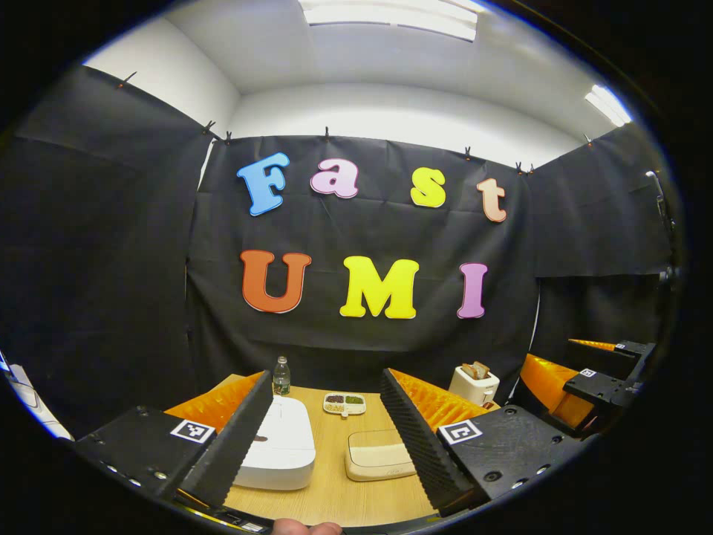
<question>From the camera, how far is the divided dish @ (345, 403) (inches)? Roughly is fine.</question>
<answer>about 29in</answer>
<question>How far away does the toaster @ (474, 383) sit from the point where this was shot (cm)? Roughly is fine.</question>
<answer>about 63cm</answer>
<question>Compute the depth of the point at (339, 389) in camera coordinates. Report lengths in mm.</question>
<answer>about 966mm</answer>
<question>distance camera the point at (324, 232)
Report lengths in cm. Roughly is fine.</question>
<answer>about 104cm</answer>
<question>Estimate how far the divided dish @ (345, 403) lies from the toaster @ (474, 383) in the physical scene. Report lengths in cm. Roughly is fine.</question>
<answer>about 46cm</answer>
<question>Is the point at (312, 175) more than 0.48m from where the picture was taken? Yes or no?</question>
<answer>yes</answer>
